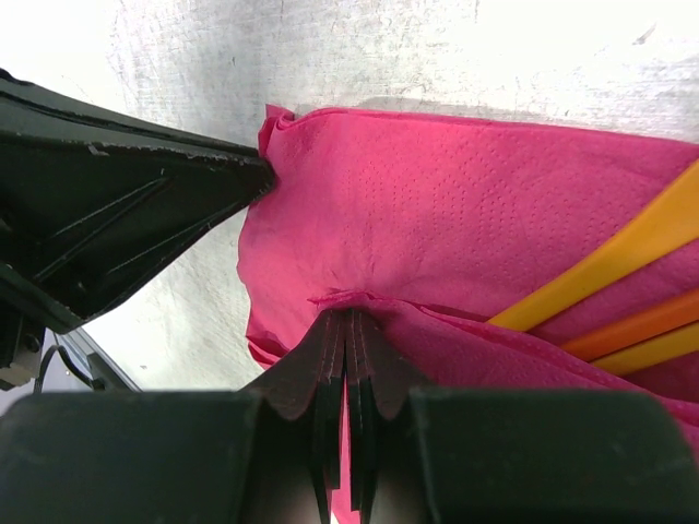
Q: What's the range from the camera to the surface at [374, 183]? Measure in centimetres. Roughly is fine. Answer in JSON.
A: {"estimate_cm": 12}
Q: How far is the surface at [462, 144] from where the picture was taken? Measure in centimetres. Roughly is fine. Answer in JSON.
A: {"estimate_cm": 10}
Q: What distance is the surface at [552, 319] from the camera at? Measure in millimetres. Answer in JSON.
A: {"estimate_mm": 100}
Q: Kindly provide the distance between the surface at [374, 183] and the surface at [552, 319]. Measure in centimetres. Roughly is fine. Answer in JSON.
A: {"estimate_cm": 6}
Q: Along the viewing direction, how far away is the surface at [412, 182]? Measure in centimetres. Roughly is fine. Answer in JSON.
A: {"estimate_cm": 12}
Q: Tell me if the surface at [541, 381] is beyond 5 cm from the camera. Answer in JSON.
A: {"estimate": true}
